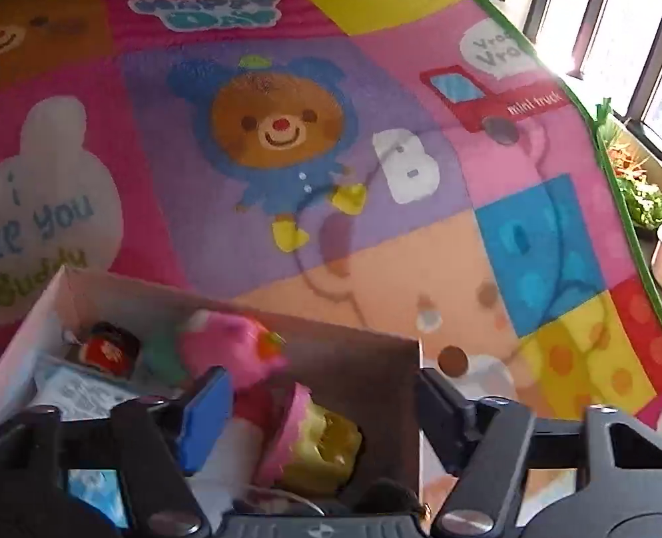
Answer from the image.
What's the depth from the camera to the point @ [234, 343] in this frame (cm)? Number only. 23.4
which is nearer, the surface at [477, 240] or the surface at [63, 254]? surface at [63, 254]
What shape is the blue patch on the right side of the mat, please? Roughly square.
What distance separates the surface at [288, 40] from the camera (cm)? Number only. 37.4
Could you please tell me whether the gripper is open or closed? The gripper is open.
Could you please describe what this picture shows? A black gripper is held over an open box of small colourful items, which sits on a bright patchwork-style mat printed with cartoon animals, near a window with some greenery.
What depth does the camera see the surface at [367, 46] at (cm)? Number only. 39.0
